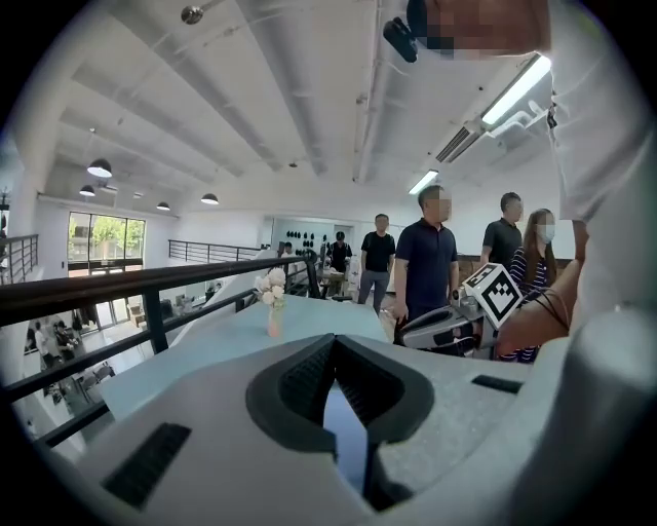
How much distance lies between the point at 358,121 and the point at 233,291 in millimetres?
3839

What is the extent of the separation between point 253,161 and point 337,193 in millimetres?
2786

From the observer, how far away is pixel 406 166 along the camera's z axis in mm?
3449

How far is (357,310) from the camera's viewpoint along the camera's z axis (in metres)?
1.037

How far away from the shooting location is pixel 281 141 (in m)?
3.137

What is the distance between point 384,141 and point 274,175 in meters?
3.587

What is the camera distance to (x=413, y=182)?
4.062m

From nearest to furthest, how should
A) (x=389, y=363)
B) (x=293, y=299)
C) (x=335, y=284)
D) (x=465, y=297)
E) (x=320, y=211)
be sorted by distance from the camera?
(x=389, y=363) < (x=465, y=297) < (x=293, y=299) < (x=335, y=284) < (x=320, y=211)

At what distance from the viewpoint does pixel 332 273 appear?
109.07 inches

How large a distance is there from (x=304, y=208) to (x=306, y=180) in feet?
3.008

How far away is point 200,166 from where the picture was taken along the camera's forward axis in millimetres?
3570

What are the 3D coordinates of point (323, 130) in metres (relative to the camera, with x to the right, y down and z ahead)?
(-0.161, -2.738, 2.742)

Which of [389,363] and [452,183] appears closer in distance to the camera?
[389,363]

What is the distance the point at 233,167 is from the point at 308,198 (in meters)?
2.695

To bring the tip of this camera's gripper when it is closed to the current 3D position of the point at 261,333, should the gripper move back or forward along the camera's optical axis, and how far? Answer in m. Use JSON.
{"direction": "forward", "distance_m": 0.492}

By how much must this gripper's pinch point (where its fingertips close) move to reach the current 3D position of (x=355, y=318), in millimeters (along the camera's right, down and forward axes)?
(138, 305, 780)

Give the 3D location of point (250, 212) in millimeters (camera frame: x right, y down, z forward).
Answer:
(-2757, -1624, 4848)

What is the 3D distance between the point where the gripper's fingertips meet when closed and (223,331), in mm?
695

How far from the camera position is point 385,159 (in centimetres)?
337.4

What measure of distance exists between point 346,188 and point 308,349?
507.0 centimetres

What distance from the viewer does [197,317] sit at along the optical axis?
0.577 m

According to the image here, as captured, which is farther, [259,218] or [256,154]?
[259,218]

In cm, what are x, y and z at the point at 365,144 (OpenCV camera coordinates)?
(70.4, -234.9, 269.7)

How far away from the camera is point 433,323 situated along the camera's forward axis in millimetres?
213

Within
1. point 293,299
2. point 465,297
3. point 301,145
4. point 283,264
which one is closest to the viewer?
point 465,297

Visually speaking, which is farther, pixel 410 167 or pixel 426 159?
pixel 410 167

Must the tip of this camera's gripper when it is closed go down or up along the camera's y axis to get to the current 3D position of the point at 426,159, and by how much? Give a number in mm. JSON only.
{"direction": "up", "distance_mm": 2360}
